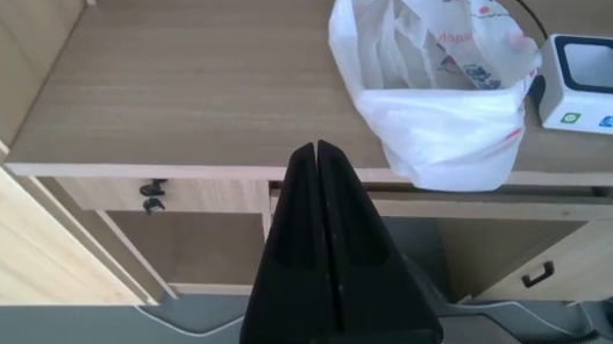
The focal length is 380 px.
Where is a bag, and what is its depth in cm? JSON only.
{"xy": [435, 66], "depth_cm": 55.1}
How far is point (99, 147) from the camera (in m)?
0.473
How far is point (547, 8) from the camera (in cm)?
63.7
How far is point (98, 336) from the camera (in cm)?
101.9
